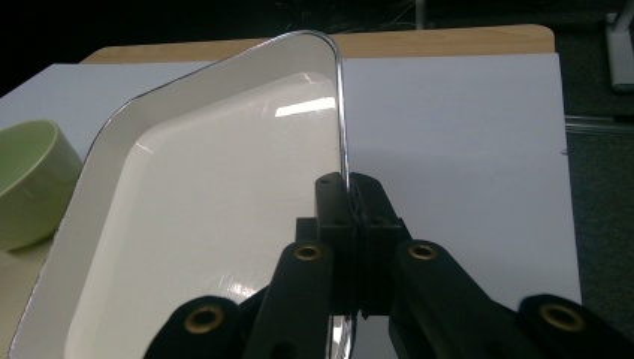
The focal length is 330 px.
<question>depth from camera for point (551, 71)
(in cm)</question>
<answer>It's 27.5 cm away.</answer>
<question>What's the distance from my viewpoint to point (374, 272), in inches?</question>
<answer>About 3.1 in.</answer>
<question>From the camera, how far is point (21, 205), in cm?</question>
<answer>The depth is 23.9 cm.</answer>
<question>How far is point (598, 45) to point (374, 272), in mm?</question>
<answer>1743 mm</answer>
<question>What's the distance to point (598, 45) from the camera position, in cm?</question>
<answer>Around 129.4 cm.</answer>
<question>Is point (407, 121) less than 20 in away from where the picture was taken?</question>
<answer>Yes</answer>
